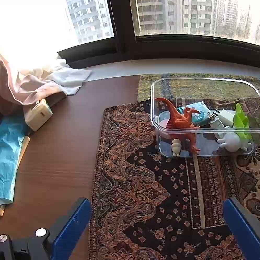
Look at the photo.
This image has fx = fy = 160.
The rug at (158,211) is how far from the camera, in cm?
24.6 centimeters.

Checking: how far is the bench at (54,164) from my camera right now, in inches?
13.1 inches.

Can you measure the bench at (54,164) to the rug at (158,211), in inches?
9.8 inches.

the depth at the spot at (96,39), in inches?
22.4 inches.

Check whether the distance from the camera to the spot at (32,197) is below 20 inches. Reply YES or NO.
YES.

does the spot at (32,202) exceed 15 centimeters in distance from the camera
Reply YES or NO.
YES.

